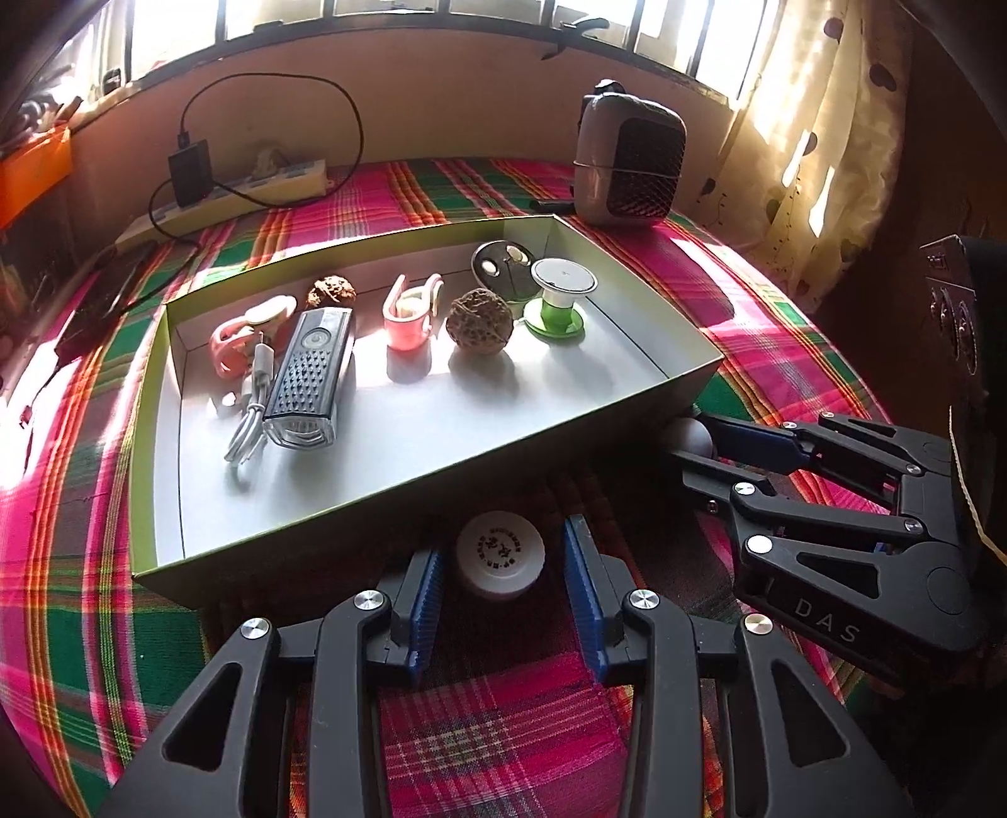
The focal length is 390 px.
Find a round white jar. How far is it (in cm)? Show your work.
Pixel: (501, 554)
Endpoints: (455, 556), (545, 556)
Span in pixels = 545 - 455 = 90 px
True span ≈ 2.6 cm
Distance = focal length * true span / span in pixels = 390 * 2.6 / 90 = 11.3 cm
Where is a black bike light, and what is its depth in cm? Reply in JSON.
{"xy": [309, 378], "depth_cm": 13.2}
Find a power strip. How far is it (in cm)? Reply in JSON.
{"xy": [252, 189], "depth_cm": 27.1}
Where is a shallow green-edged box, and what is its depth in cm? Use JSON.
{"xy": [686, 384], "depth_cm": 15.4}
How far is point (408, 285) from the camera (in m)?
0.193
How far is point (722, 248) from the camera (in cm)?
36.8
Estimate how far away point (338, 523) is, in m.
0.097
